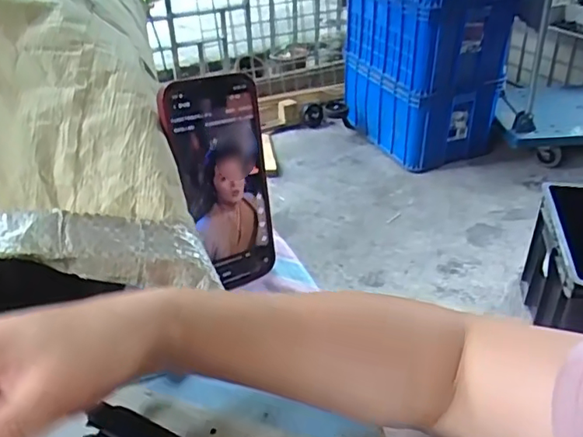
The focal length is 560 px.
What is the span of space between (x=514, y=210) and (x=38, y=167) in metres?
1.961

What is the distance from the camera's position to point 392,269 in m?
1.763

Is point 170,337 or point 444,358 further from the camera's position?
point 444,358

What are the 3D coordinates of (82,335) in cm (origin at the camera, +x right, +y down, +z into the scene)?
(-9.2, 5.1, 24.7)

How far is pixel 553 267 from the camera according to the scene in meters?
1.333

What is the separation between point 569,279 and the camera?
47.56 inches

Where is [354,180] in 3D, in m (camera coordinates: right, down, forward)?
(0.247, -0.152, 2.216)

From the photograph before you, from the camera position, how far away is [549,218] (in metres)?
1.429

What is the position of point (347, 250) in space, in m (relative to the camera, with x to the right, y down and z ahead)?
(0.188, 0.109, 1.901)

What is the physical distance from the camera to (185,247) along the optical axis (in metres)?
0.348

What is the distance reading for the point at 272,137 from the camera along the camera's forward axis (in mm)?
2619

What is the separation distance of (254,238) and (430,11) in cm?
176.3

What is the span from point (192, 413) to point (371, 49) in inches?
86.69

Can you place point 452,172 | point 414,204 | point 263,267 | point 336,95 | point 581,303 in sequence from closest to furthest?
point 263,267 < point 581,303 < point 414,204 < point 452,172 < point 336,95

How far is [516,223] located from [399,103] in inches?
25.72

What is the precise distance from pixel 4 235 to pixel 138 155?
0.097 meters

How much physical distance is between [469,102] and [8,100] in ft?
7.019

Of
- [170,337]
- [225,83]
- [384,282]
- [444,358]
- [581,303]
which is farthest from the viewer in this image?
[384,282]

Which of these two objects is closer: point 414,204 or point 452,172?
point 414,204

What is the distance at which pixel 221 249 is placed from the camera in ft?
1.424

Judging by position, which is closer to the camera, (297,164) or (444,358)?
(444,358)

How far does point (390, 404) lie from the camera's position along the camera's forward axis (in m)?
0.326

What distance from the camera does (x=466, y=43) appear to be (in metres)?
2.148
